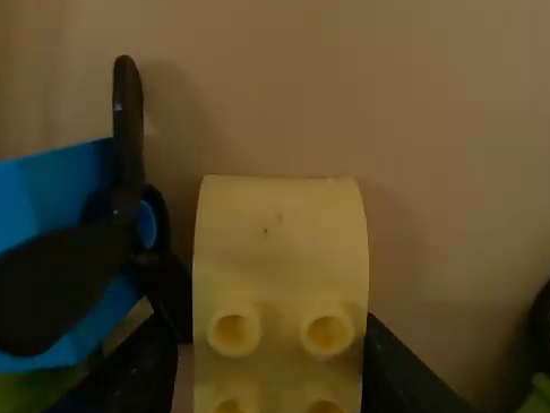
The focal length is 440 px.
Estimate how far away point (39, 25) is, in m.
0.09
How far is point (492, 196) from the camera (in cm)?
9.8
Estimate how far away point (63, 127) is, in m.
0.10
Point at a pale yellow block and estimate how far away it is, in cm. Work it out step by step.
Location: (283, 269)
Endpoints: (193, 306), (365, 308)
Apparent size = sqrt((365 - 193)**2 + (308 - 306)**2) = 172 px
Physical size ~ 3.1 cm
Depth = focal length * physical size / apparent size = 440 * 3.1 / 172 = 7.9 cm
